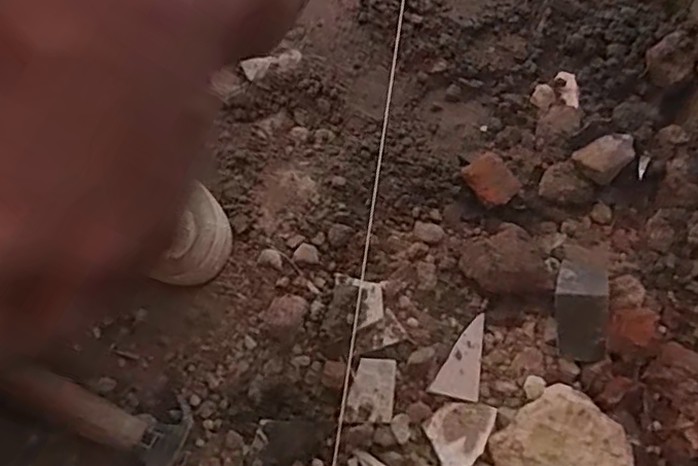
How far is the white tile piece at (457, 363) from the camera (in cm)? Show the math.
Edge pixels: (479, 313), (472, 402)
True size: about 8.5 cm
Size in pixels = sqrt((479 - 472)^2 + (402 - 313)^2) = 89 px
Focal length: about 590 px
Depth = focal length * true size / size in pixels = 590 * 8.5 / 89 = 56.3 cm
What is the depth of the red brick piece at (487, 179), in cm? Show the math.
Edge pixels: (473, 158), (508, 203)
True size: about 6.0 cm
Size in pixels = sqrt((508 - 473)^2 + (203 - 158)^2) = 57 px
Depth = focal length * true size / size in pixels = 590 * 6.0 / 57 = 62.1 cm
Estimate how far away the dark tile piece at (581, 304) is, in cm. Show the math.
Edge pixels: (584, 262), (577, 362)
True size: about 9.9 cm
Size in pixels = sqrt((584 - 577)^2 + (362 - 262)^2) = 100 px
Depth = focal length * true size / size in pixels = 590 * 9.9 / 100 = 58.4 cm
